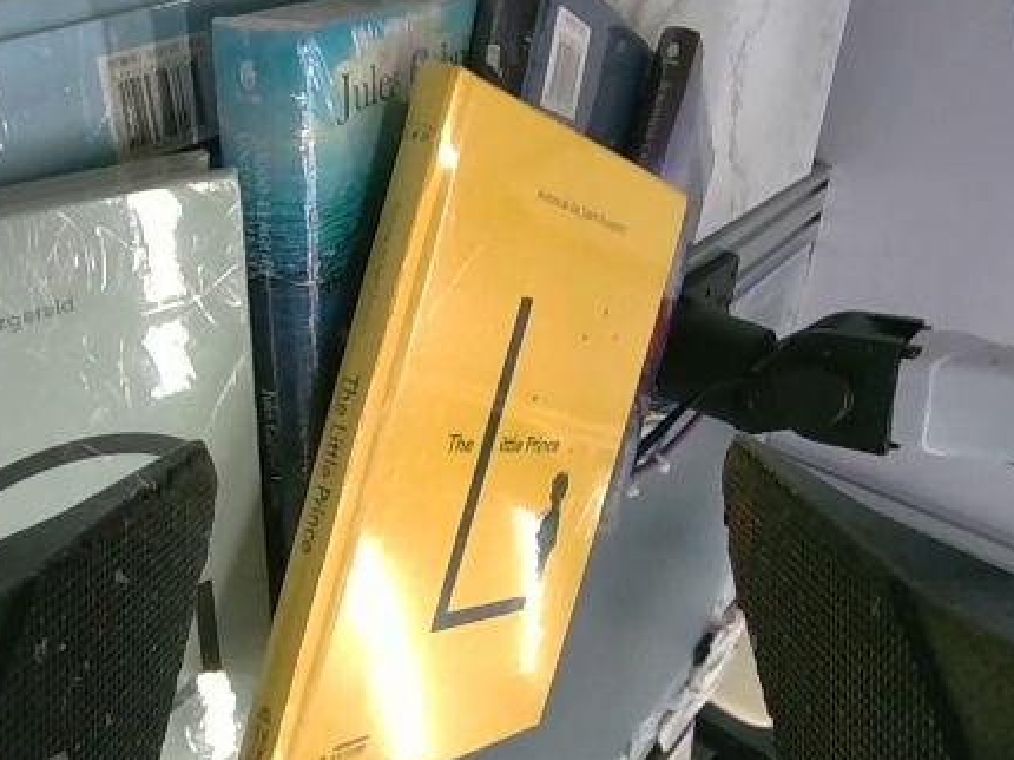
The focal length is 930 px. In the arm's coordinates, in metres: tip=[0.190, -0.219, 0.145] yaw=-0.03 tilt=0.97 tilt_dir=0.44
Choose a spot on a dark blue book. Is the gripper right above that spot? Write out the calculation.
Dark blue book: at (550, 38)
Where the gripper would land: (97, 288)
Offset right in the picture ≈ 0.152 m
Offset up in the picture ≈ 0.033 m
Picture right, in the arm's axes = (cos(yaw), sin(yaw)) = (cos(-0.03), sin(-0.03)) = (1.000, -0.030)
Picture up, in the arm's axes = (-sin(yaw), cos(yaw)) = (0.030, 1.000)
Move = offset right × picture right + offset up × picture up = 0.152 × (1.000, -0.030) + 0.033 × (0.030, 1.000) = (0.153, 0.028) m
Goal = tip + move = (0.190, -0.219) + (0.153, 0.028) = (0.343, -0.191) m
Distance to move = √(0.153² + 0.028²) = 0.156 m
Lined up (within 0.02 m)? 0.156 ≥ 0.02, so no
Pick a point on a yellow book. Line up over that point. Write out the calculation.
Yellow book: at (524, 244)
Where the gripper would land: (97, 288)
Offset right in the picture ≈ 0.115 m
Offset up in the picture ≈ -0.019 m (as if seen from straight overhead; perspective puts the point's pixel above the landing spot)
Picture right, in the arm's axes = (cos(yaw), sin(yaw)) = (cos(-0.03), sin(-0.03)) = (1.000, -0.030)
Picture up, in the arm's axes = (-sin(yaw), cos(yaw)) = (0.030, 1.000)
Move = offset right × picture right + offset up × picture up = 0.115 × (1.000, -0.030) + (-0.019) × (0.030, 1.000) = (0.114, -0.022) m
Goal = tip + move = (0.190, -0.219) + (0.114, -0.022) = (0.304, -0.241) m
Distance to move = √(0.114² + (-0.022)²) = 0.116 m
Already lined up (within 0.02 m)? 0.116 ≥ 0.02, so no
